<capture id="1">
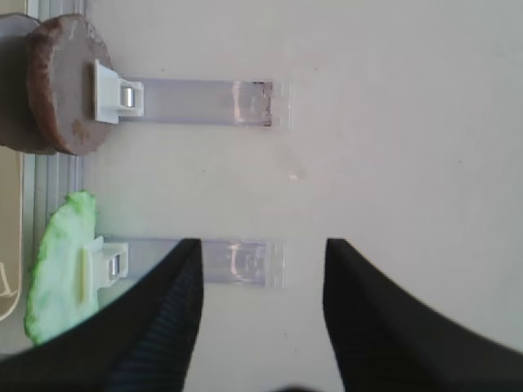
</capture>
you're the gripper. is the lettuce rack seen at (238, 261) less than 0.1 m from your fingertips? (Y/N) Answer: N
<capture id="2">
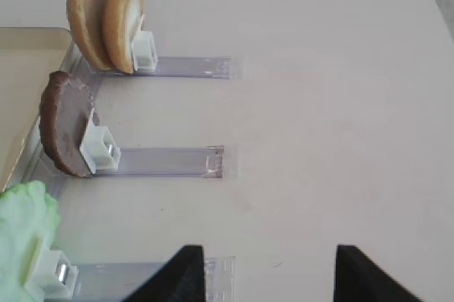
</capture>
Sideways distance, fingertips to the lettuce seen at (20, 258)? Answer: 0.17 m left
